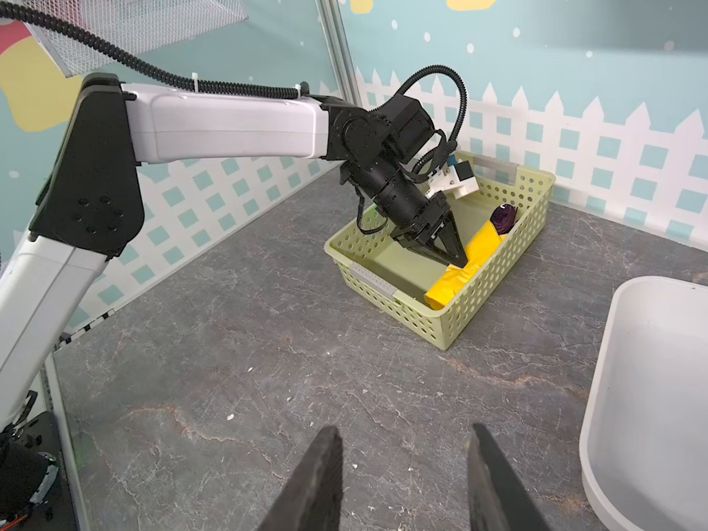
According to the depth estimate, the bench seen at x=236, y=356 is 52.7 centimetres from the camera.
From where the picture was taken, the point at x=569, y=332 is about 40.0 centimetres away.
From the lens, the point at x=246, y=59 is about 71.8 centimetres away.
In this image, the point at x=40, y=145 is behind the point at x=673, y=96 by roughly 21.3 centimetres.
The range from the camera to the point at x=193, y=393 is 50.4 centimetres.
